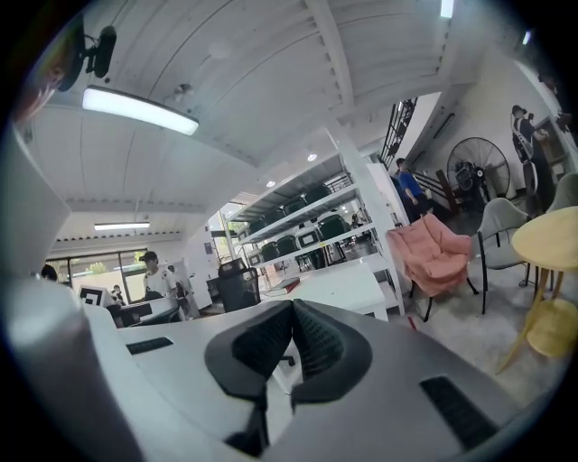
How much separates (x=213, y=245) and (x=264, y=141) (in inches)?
182.46

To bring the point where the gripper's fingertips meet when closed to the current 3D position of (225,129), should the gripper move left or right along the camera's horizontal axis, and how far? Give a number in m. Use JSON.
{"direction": "left", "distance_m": 0.970}

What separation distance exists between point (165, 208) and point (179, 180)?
1002 mm

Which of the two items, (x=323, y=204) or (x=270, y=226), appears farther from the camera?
(x=270, y=226)

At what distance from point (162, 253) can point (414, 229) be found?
6.338 meters

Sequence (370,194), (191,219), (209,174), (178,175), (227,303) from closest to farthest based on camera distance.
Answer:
(227,303) < (370,194) < (178,175) < (209,174) < (191,219)

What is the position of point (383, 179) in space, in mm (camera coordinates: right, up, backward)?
(2764, 1612, -3451)

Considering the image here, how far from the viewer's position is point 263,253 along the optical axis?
2.122 meters

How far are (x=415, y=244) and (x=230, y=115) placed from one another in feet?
9.787

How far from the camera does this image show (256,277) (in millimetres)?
1509

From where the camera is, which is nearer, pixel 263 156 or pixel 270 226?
pixel 270 226

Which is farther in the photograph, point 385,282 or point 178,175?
point 178,175

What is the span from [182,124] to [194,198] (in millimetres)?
2320

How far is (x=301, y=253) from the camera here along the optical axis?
1.622 m

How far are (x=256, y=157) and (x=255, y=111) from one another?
1041 millimetres

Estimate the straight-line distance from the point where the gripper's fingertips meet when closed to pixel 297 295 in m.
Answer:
0.898

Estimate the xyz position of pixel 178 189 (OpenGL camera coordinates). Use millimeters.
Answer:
(-2389, 954, -2391)

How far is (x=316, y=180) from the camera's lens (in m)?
1.984

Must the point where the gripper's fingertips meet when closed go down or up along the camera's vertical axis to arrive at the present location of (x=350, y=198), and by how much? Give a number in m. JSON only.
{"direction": "up", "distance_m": 0.547}

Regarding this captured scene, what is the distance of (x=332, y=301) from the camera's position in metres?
0.639

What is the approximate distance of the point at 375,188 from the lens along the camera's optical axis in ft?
5.246

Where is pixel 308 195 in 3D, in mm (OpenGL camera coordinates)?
(232, 479, -1678)

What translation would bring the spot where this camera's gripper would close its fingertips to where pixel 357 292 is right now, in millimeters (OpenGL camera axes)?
(345, -246, -512)

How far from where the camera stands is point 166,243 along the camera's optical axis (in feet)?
12.584

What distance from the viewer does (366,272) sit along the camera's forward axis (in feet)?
2.755

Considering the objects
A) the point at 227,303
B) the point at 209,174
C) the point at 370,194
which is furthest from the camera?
the point at 209,174

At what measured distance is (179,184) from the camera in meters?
2.285
